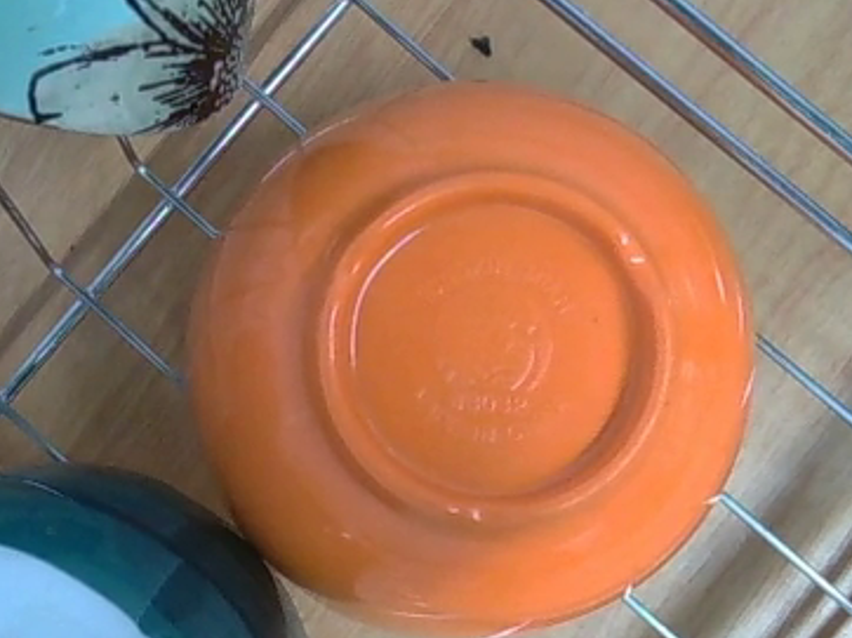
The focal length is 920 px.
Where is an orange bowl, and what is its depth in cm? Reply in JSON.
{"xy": [474, 340], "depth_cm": 14.6}
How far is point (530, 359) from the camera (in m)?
0.145
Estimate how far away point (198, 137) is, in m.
0.232
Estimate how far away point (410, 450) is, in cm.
14.6
